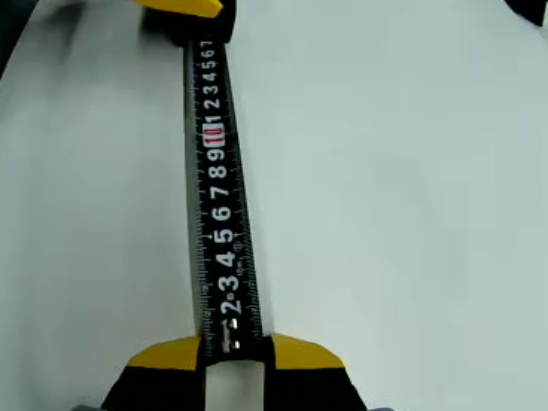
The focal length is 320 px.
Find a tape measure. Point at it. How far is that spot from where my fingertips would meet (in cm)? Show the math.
Where the fingertips would meet: pixel (244, 323), depth ≈ 12.5 cm
Tape measure: pixel (224, 262), depth ≈ 11.7 cm
Forward = object depth − fingertip depth = 11.7 − 12.5 = -0.8 cm
Right of the fingertips ≈ -0.8 cm
Down from the fingertips ≈ -3.0 cm
Distance = √(forward² + right² + down²) = √((-0.8)² + (-0.8)² + (-3.0)²) = 3.2 cm
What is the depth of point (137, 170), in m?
0.16
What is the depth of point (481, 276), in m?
0.13
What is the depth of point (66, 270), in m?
0.14
